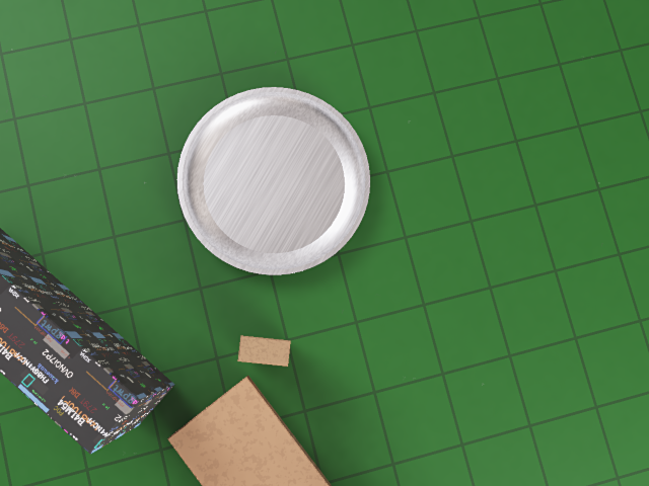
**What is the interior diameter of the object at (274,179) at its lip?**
Around 14.2 cm

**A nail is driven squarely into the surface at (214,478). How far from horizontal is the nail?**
Around 90°

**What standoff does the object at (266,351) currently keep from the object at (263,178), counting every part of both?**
Around 4.8 cm

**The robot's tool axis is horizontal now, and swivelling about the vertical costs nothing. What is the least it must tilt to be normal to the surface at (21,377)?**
Around 90°

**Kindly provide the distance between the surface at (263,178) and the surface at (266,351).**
Around 16.3 cm

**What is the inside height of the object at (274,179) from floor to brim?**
Around 1.4 cm

